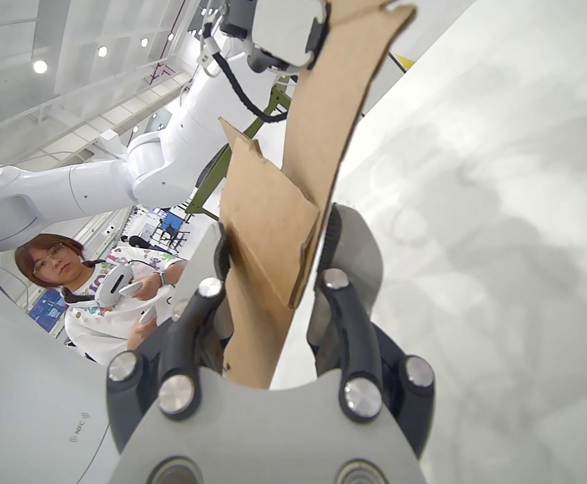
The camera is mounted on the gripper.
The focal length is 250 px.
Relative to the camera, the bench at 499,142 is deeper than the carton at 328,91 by 15.6 cm.
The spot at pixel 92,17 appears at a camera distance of 339.6 cm.
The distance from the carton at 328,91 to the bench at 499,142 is 25.1 cm.
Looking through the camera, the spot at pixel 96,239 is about 467.7 cm away.
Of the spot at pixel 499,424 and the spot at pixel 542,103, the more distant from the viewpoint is the spot at pixel 542,103.
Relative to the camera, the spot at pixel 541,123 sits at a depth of 20.0 cm.
